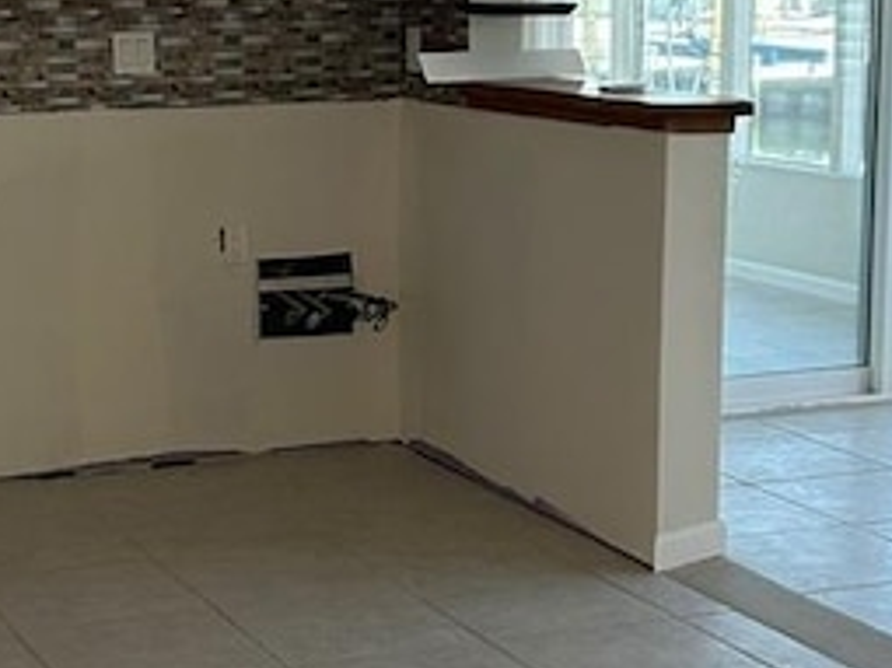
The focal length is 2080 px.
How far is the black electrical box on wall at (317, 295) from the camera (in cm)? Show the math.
Edges: (256, 312), (393, 302)
Real size ≈ 38.5 cm
Apparent size = sqrt((393 - 256)^2 + (312 - 302)^2) = 137 px
Depth = focal length * real size / apparent size = 2080 * 38.5 / 137 = 584.5 cm
